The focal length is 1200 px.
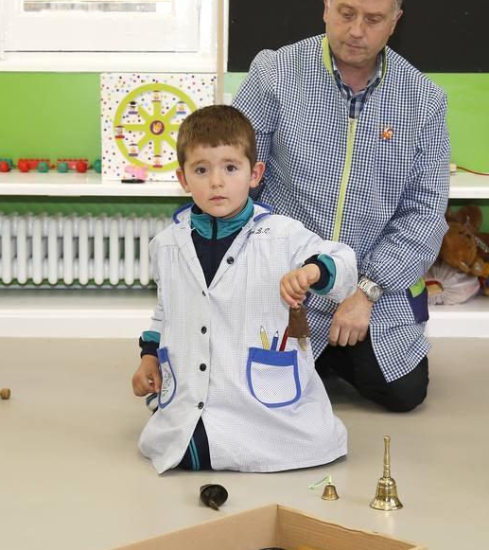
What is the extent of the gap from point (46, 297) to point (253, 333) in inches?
73.6

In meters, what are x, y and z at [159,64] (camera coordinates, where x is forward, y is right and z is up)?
(4.41, -0.31, 0.77)

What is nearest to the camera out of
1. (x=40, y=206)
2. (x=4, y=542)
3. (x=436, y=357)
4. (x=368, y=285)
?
(x=4, y=542)

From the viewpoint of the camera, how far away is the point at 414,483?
8.32 ft

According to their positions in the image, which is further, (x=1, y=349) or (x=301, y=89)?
(x=1, y=349)

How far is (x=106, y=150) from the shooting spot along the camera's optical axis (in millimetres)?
4136

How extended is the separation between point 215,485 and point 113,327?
1.70 metres

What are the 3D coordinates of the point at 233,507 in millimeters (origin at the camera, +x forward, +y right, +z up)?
(2376, -22, -457)

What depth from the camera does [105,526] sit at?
7.46 feet

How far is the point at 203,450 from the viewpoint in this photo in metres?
2.56

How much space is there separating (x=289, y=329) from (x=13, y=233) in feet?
6.71

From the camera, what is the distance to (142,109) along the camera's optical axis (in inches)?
163

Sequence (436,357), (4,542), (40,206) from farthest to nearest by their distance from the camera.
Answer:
(40,206), (436,357), (4,542)

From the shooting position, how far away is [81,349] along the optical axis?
383 cm

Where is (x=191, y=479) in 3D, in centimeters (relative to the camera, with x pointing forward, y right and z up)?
(255, -11, -43)

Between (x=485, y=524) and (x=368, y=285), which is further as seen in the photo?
(x=368, y=285)

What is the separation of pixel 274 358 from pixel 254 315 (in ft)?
0.33

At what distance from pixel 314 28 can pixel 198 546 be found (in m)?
2.73

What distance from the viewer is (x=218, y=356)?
2.55 m

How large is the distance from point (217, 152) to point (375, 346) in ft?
2.83

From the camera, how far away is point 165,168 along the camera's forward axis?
13.6 ft

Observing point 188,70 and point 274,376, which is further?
point 188,70

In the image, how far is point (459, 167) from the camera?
175 inches
